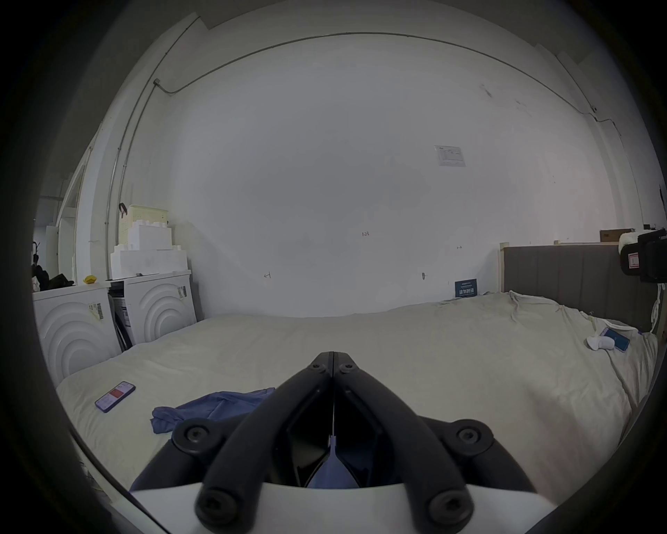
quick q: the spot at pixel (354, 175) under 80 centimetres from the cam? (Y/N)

N

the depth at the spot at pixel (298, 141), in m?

1.161 metres

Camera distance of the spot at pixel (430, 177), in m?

1.096 metres

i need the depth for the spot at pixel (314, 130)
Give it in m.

1.146 metres

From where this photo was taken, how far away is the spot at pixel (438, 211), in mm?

1106 millimetres

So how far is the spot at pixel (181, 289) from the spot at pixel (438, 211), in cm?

176.6 centimetres

